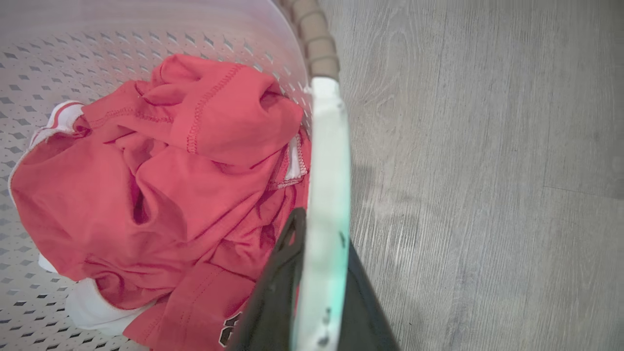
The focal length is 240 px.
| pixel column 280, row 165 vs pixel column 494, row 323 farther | pixel column 494, row 323 |
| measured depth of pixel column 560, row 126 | 35.7 cm |
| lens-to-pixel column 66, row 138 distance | 19.9 cm |
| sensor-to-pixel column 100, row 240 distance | 16.2 cm |
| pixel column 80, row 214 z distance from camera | 16.4 cm |
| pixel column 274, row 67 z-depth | 14.4 cm |
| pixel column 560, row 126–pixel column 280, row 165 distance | 45.7 cm |
